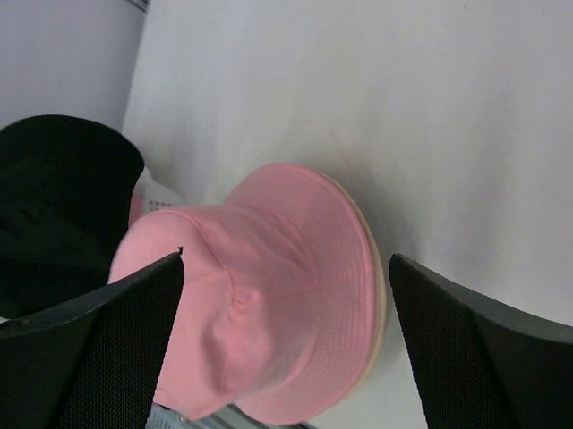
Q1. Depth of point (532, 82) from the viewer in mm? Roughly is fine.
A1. about 341 mm

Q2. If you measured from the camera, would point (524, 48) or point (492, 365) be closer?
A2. point (492, 365)

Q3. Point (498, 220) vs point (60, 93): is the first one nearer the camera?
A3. yes

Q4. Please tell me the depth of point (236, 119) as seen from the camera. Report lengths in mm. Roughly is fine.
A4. about 583 mm

